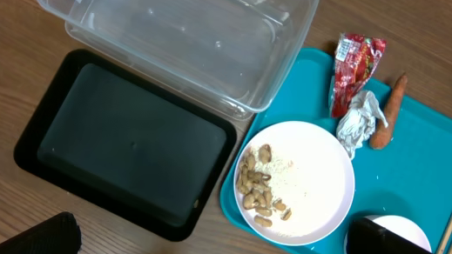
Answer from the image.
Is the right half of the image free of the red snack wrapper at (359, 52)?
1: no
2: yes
1
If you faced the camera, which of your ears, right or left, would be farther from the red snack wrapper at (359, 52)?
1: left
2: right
2
